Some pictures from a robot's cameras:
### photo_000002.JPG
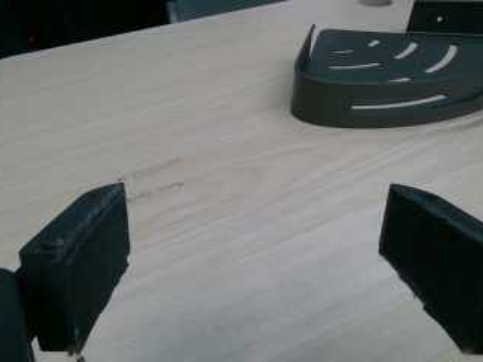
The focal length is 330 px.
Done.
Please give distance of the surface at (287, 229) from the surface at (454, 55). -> 0.310 meters
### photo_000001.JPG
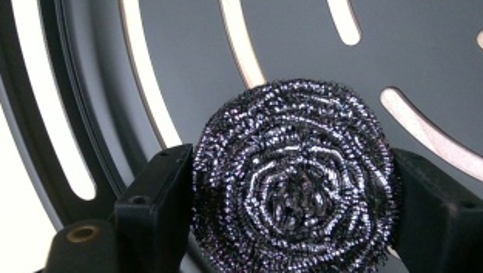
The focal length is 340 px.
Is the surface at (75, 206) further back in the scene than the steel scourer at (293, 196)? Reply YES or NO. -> YES
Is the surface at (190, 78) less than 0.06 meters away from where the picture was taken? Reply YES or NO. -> NO
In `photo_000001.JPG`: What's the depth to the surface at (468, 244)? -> 0.062 meters
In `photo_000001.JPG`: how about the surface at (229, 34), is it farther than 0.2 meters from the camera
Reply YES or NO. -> NO
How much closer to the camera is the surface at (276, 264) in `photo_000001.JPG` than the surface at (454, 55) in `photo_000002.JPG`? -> 0.298 meters
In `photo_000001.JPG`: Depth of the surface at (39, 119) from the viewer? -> 0.096 meters
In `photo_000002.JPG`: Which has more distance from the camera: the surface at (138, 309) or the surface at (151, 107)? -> the surface at (151, 107)
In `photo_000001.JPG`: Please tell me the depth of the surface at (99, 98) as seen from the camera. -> 0.138 meters
